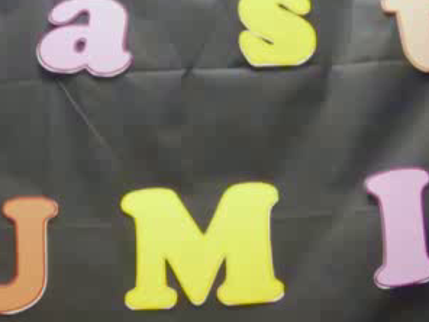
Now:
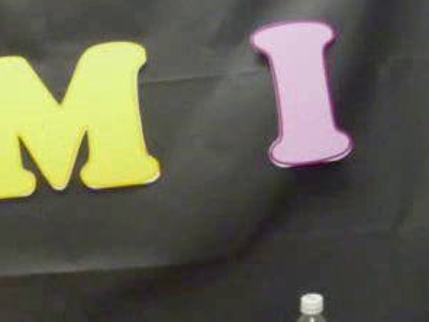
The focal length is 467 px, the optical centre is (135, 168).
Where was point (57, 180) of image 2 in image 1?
[196, 297]
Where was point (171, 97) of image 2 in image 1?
[297, 232]
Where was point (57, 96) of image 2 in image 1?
[201, 227]
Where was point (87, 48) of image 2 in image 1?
[229, 186]
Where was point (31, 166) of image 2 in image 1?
[174, 284]
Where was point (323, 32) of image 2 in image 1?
[422, 177]
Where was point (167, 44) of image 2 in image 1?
[296, 186]
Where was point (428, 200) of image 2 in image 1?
out of view
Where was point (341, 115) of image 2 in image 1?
out of view
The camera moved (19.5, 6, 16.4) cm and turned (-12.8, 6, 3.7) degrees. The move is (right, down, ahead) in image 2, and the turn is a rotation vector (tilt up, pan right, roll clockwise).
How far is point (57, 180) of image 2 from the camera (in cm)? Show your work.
Same point in image 1: (196, 297)
Lens distortion: too large to triangulate
Depth ≈ 90.2 cm
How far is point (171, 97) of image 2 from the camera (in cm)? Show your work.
Same point in image 1: (297, 232)
Lens distortion: too large to triangulate
Depth ≈ 88.7 cm
